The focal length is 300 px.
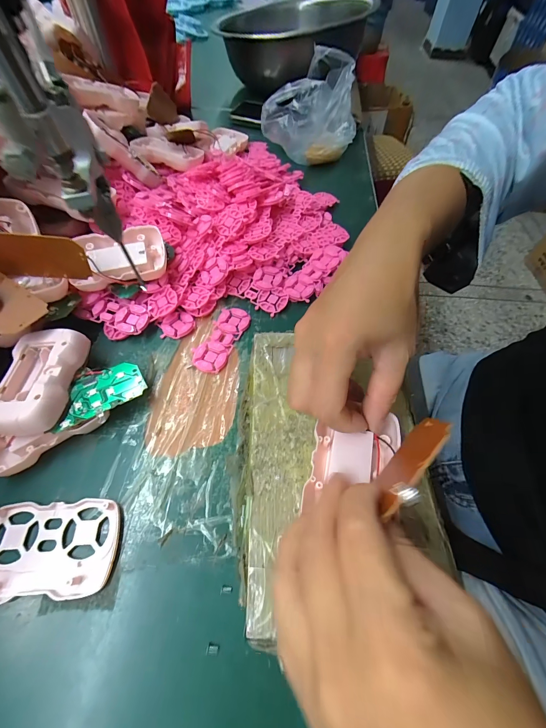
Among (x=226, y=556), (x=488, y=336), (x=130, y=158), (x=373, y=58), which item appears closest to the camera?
(x=226, y=556)

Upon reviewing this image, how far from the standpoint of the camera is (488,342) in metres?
1.27

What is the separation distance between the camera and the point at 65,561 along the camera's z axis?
18.9 centimetres

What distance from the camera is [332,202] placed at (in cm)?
40.3

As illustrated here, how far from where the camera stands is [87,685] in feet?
0.53

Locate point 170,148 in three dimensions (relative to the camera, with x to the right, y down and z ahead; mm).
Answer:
(-135, -282, 390)

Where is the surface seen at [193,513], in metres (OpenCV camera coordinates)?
(-0.055, 0.104, 0.207)

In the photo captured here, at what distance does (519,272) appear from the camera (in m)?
1.48

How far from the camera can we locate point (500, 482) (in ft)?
0.99

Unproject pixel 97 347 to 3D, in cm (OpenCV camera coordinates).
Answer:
(-16.4, -1.6, 27.8)

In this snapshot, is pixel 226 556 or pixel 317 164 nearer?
pixel 226 556

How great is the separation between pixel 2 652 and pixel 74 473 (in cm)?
9.9

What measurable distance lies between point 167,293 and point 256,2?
102.2cm

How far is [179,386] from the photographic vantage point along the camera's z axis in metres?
0.26

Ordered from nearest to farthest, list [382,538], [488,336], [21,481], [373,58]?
[382,538] → [21,481] → [488,336] → [373,58]

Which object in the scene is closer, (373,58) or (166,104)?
(166,104)

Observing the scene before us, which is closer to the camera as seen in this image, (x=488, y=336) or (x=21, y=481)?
(x=21, y=481)

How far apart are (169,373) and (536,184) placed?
1.089 feet

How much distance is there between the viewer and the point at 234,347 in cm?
28.4

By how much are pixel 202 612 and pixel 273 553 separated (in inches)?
2.28

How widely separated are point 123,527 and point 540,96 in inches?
16.38

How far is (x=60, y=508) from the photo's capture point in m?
0.20

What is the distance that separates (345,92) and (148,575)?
2.119 feet
